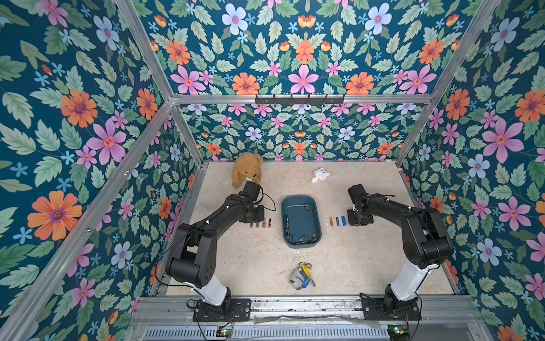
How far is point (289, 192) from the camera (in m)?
1.102
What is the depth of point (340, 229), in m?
0.963
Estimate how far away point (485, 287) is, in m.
0.728
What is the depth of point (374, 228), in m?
0.961
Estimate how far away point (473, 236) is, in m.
0.778
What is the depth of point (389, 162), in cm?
124.2
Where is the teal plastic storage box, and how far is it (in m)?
(301, 222), 0.975 m
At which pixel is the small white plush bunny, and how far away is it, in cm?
(320, 174), 113.1 cm
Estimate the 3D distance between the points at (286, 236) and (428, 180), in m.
0.743
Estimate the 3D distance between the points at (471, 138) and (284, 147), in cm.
82.4
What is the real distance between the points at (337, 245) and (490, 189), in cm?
57.9
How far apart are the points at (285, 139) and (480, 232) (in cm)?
91.7
